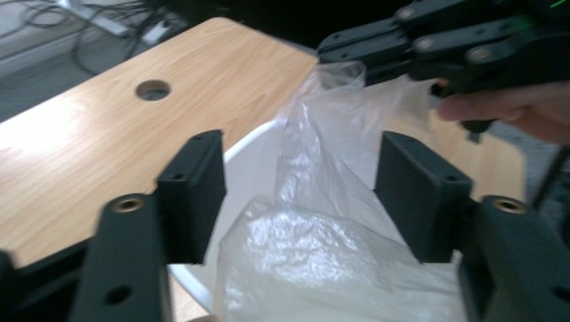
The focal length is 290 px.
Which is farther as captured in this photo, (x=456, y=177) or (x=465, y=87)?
(x=465, y=87)

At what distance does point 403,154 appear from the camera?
94 mm

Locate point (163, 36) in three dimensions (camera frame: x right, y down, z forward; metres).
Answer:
(-0.656, -0.673, 1.567)

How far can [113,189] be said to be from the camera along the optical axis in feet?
1.037

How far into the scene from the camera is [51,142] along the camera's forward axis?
0.344 m

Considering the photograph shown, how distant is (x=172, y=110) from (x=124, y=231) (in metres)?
0.372

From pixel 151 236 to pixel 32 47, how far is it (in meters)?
1.903

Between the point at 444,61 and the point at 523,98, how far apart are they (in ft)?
0.184

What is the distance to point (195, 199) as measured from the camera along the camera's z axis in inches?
3.08

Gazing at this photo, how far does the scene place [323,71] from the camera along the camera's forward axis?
132mm

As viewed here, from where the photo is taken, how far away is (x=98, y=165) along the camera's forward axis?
33.3 centimetres

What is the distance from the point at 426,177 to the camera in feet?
0.267

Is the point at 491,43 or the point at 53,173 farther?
the point at 53,173

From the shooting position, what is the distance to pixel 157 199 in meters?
0.077

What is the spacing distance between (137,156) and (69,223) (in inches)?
3.89

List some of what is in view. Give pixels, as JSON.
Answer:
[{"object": "clear plastic bag", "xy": [336, 228]}]

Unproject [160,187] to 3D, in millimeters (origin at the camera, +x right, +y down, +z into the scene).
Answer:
(-32, 7, 76)

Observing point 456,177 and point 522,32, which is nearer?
point 456,177
